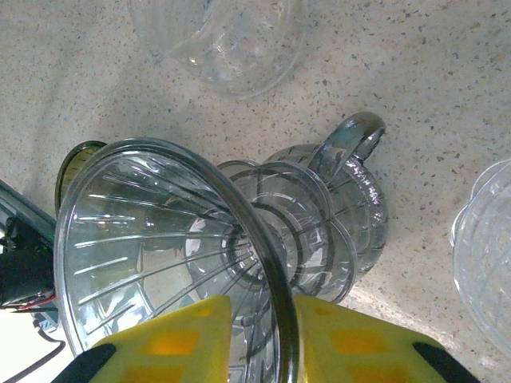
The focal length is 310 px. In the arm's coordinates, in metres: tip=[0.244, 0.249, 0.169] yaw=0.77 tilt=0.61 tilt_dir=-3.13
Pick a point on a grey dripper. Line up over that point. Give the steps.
Grey dripper: pixel (160, 255)
Going straight down, the gripper lands at: (319, 262)
Offset right in the picture ≈ -0.064 m
Offset up in the picture ≈ 0.005 m
Picture right, in the arm's axes = (cos(yaw), sin(yaw)) = (cos(0.77), sin(0.77)) = (0.718, 0.696)
Picture up, in the arm's axes = (-sin(yaw), cos(yaw)) = (-0.696, 0.718)
Move = offset right * picture right + offset up * picture up = -0.064 * (0.718, 0.696) + 0.005 * (-0.696, 0.718) = (-0.049, -0.041) m
Goal = tip + move = (0.244, 0.249) + (-0.049, -0.041) = (0.195, 0.208) m
Distance to move = sqrt((-0.049)^2 + (-0.041)^2) = 0.064 m
Lined up already (within 0.02 m)? 0.064 >= 0.02, so no
